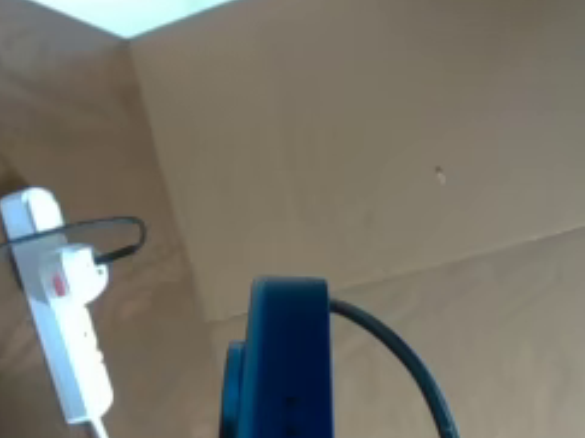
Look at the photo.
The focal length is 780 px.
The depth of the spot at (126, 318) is 84.1 cm.
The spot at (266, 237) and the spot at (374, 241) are 14.5 cm apart.
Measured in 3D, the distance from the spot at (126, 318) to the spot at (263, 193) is 28.8 cm.
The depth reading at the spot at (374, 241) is 102.3 cm.
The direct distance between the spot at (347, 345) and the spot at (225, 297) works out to 18.0 cm.
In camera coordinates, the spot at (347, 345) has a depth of 104.0 cm.
